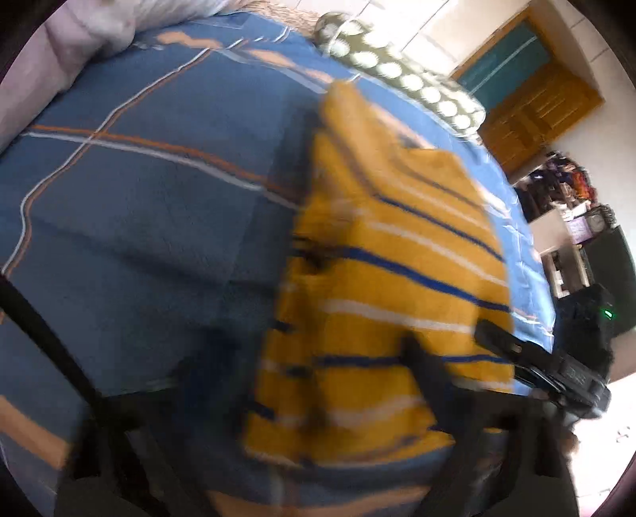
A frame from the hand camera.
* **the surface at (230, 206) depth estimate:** 5.3 in
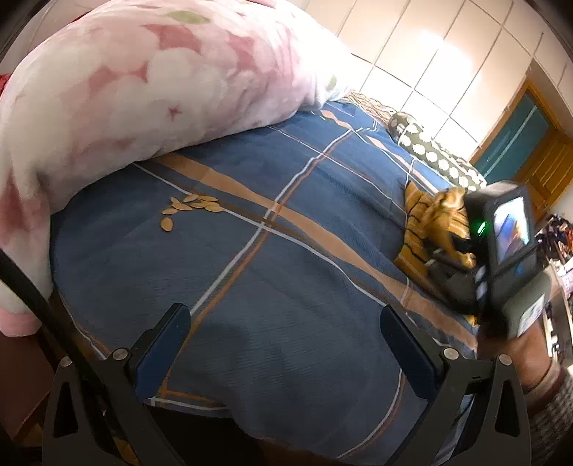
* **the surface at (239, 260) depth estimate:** 7.2 in
